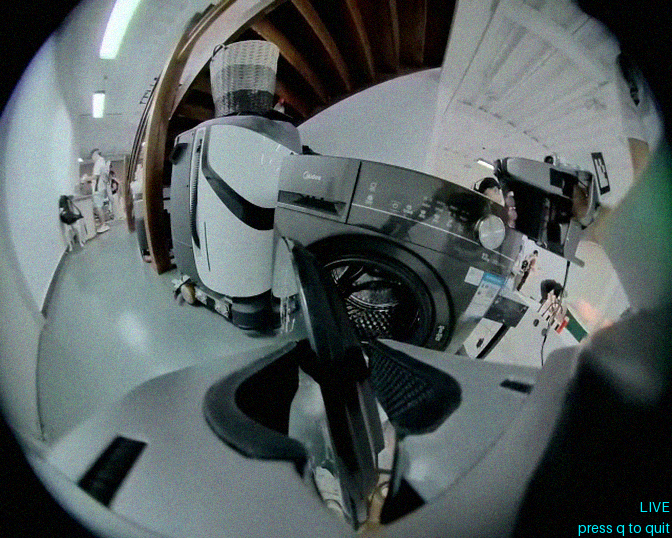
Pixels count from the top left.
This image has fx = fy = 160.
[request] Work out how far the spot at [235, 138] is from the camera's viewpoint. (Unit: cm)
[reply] 45.6 cm.
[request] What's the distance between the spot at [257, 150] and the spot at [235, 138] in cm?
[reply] 10.4 cm.
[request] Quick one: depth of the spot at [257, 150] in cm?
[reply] 51.2 cm.
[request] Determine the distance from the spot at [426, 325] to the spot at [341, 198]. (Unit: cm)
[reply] 36.6 cm.
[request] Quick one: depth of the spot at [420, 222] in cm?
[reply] 27.5 cm.
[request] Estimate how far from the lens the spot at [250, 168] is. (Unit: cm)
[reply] 53.2 cm.
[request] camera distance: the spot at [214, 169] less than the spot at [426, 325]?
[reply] No.
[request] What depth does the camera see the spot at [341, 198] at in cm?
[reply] 31.3 cm.
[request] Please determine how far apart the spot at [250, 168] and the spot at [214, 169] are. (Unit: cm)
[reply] 15.7 cm.
